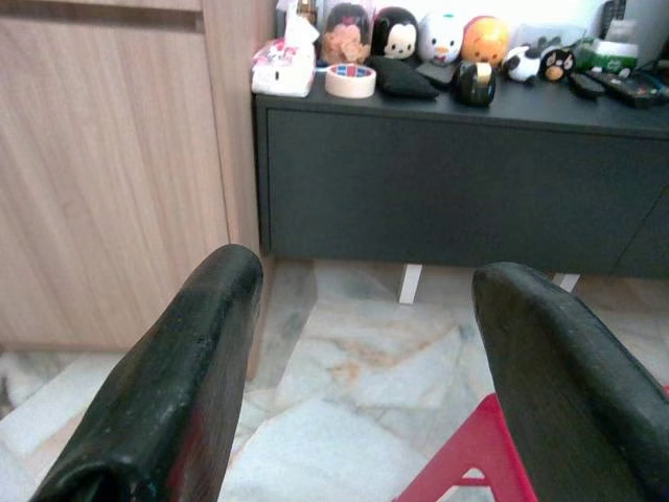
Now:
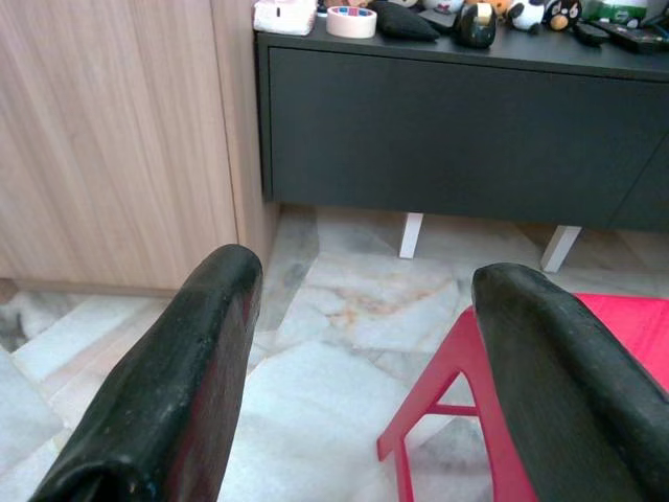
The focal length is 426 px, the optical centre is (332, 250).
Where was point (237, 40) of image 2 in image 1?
[236, 103]
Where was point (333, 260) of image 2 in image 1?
[332, 308]
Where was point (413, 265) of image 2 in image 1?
[413, 310]
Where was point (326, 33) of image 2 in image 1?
[325, 94]
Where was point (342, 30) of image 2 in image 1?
[341, 91]
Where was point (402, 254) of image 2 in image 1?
[402, 300]
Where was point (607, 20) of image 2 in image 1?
[600, 69]
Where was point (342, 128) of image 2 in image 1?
[342, 184]
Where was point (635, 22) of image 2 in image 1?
[626, 71]
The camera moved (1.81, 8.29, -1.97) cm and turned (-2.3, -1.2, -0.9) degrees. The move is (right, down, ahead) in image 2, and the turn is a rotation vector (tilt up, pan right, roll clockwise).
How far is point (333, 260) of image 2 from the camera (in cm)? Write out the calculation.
Same point in image 1: (332, 308)
Lens distortion: small
Without the rotation = (332, 308) rotated by (2.3, 1.2, 0.9) degrees = (340, 291)
Shift in y = 291 - 260 = 31 px
Pixels from centre = 291 - 250 = 41 px
Depth = (focal length × move down - pixels from centre × move ahead) / shift = (426 × 8.29 - 41 × (-1.97)) / 31 = (3531.54 - (-80.77)) / 31 = 3612.31 / 31 = 116.5 cm
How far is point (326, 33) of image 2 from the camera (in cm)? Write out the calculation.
Same point in image 1: (325, 94)
Lens distortion: small
Without the rotation = (325, 94) rotated by (2.3, 1.2, 0.9) degrees = (337, 74)
Shift in y = 74 - 33 = 41 px
Pixels from centre = 74 - 250 = -176 px
Depth = (focal length × move down - pixels from centre × move ahead) / shift = (426 × 8.29 - (-176) × (-1.97)) / 41 = (3531.54 - 346.72) / 41 = 3184.82 / 41 = 77.7 cm
